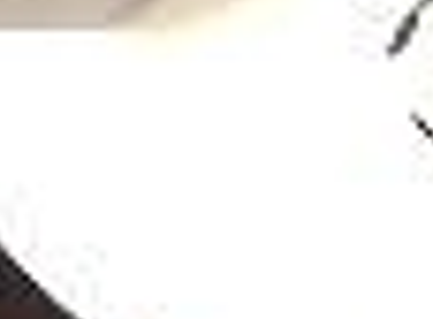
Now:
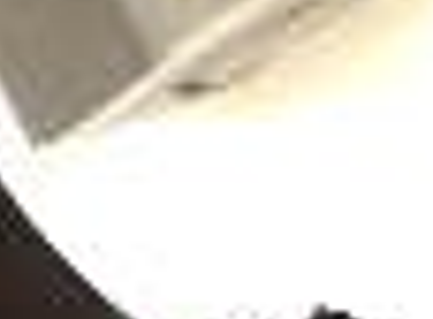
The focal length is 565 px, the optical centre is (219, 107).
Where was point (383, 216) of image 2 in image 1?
[369, 160]
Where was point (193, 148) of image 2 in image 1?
[124, 90]
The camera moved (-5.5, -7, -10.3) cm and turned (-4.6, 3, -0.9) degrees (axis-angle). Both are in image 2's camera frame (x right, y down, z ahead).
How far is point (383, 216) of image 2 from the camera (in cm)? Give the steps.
Match in image 1: (369, 160)
Lens distortion: too large to triangulate
Estimated depth ≈ 37.9 cm
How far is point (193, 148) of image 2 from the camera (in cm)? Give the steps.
Match in image 1: (124, 90)
Lens distortion: small
Without the rotation = (124, 90) rotated by (4.6, -3, 0.9) degrees = (93, 42)
Shift in y = 42 − 148 = -106 px
Pixels from centre = 42 − 107 = -65 px
Depth = (focal length × move down − pixels from centre × move ahead) ÷ shift = (565 × (-7) − (-65) × (-10.3)) ÷ (-106) = (-3955 − 669.5) ÷ (-106) = -4624.5 ÷ (-106) = 43.6 cm
